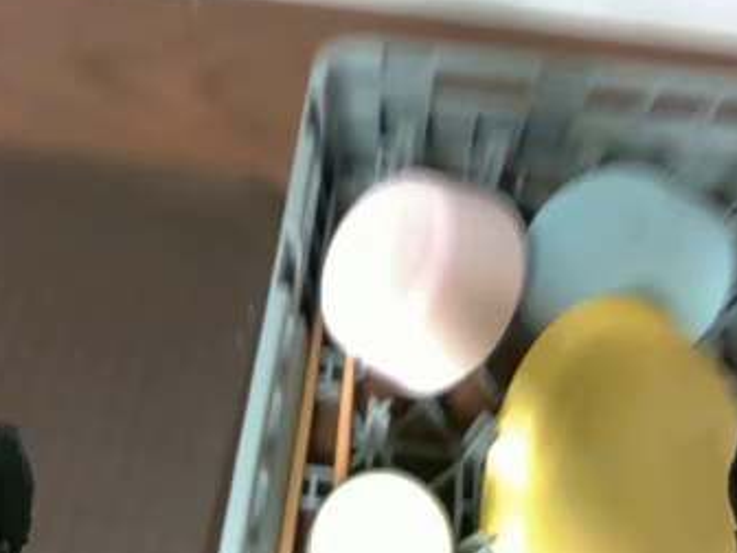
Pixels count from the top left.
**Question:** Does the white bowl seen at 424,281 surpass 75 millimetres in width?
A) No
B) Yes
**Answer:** B)

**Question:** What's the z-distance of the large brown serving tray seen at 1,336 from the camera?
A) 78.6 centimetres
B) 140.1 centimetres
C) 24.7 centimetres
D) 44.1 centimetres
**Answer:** D)

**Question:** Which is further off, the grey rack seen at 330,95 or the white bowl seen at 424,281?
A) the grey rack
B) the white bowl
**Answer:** A)

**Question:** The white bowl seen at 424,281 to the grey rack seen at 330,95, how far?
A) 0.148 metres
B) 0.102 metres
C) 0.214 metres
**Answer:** A)

